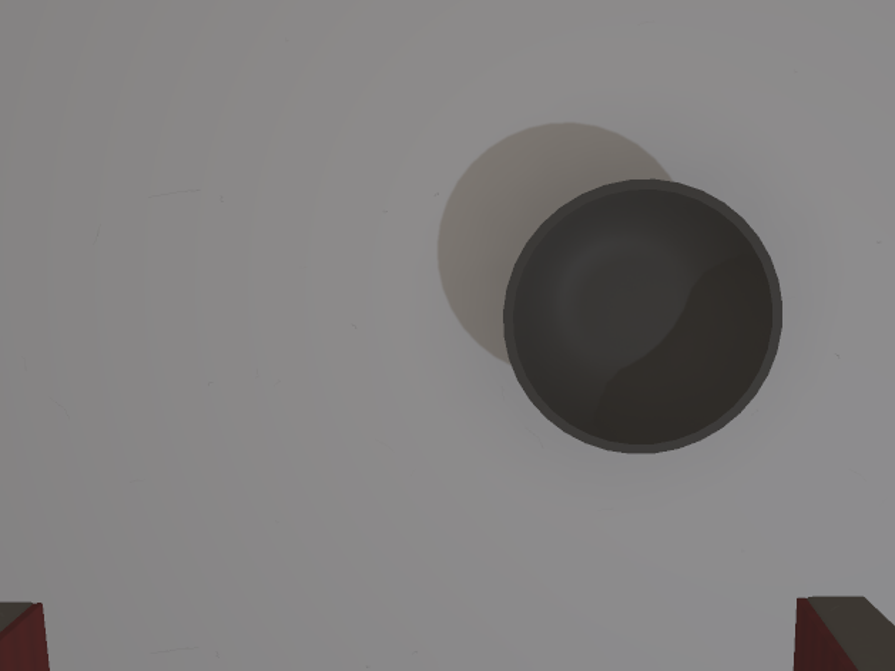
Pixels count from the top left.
Tell me how to nudge the arm so it's aiming right at the bowl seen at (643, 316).
A. 5.4 cm to the left; 0.5 cm up
B. 5.4 cm to the right; 0.5 cm up
B. 5.4 cm to the right; 0.5 cm up
Left or right: where is pixel (630, 428) relative to the jaws?
A. left
B. right
B. right
distance left right from fingers to pixel (73, 111)?
A. 13.4 cm to the left
B. 13.4 cm to the right
A. 13.4 cm to the left
Looking at this frame, how far are the fingertips from pixel (211, 289)?
A. 12.3 cm
B. 19.1 cm
B. 19.1 cm
How deep is pixel (630, 428) relative to the fingertips, in the gripper's pointing direction?
A. 4.2 cm
B. 14.6 cm
C. 7.8 cm
D. 27.3 cm
B. 14.6 cm
What advance is still needed to bring the fingertips level with the bowl?
A. 32.1 cm
B. 63.7 cm
C. 16.2 cm
D. 8.2 cm
C. 16.2 cm
how far ahead along the gripper direction is pixel (73, 111)
A. 29.1 cm
B. 9.7 cm
C. 50.3 cm
D. 16.8 cm
D. 16.8 cm
